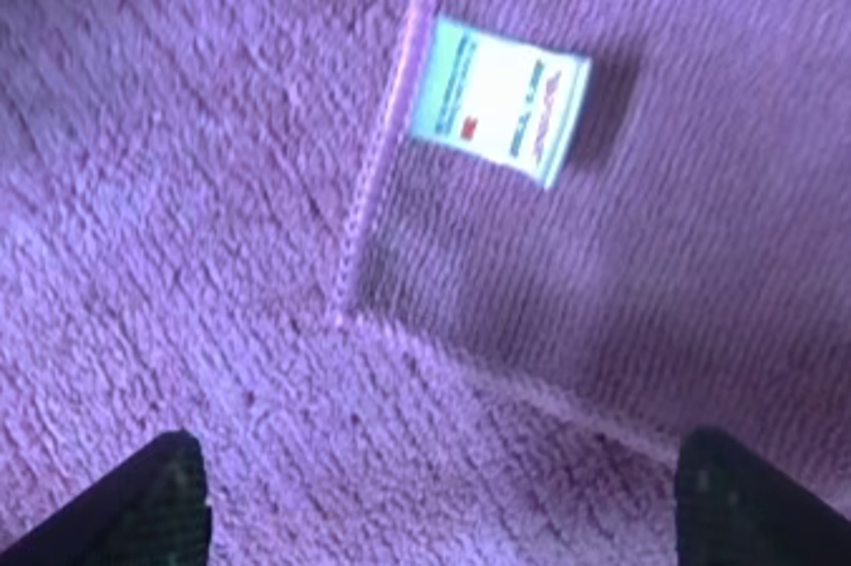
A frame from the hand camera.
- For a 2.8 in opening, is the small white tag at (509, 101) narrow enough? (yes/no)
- yes
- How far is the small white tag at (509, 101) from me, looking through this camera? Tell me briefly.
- The small white tag at (509, 101) lies at roughly 149 mm from the camera.
